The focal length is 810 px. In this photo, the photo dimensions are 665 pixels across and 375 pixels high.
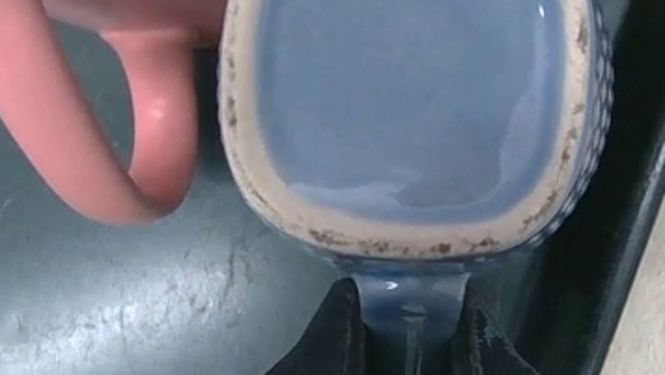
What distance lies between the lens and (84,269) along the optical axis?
196 mm

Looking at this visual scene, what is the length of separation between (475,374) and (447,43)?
4.0 centimetres

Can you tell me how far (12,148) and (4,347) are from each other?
48mm

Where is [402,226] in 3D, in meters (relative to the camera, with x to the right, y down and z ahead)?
(0.009, 0.005, 0.098)

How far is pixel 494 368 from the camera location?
10.0cm

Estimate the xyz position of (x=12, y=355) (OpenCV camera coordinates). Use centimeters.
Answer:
(-7.5, 4.0, 20.0)

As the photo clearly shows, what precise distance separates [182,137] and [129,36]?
0.02 meters

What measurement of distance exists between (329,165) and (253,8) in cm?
2.1

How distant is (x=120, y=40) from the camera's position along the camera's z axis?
158 mm

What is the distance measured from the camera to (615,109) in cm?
16.7

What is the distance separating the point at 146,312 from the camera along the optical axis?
194 mm

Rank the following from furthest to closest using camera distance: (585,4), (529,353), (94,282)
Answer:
1. (94,282)
2. (529,353)
3. (585,4)

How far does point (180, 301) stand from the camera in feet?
0.63

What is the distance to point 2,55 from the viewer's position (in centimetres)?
10.9

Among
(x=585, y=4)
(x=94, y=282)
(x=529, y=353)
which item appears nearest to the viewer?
(x=585, y=4)

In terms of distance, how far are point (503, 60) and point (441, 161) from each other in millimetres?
14

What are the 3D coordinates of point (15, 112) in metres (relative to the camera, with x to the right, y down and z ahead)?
(-0.043, -0.010, 0.116)

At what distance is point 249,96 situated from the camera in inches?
3.90

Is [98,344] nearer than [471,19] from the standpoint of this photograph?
No

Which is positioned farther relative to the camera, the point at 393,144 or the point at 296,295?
the point at 296,295

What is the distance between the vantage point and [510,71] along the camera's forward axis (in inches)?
3.74

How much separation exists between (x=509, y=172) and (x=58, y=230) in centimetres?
13.2
